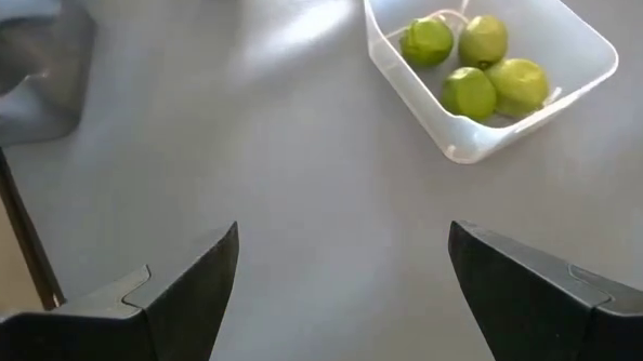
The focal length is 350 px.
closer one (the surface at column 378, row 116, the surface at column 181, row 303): The surface at column 181, row 303.
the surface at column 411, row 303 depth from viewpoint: 30 centimetres.
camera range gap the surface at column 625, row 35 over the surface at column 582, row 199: 6 centimetres.
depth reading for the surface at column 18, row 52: 44 centimetres.
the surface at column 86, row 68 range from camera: 42 centimetres.
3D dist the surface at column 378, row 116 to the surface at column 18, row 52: 46 centimetres.
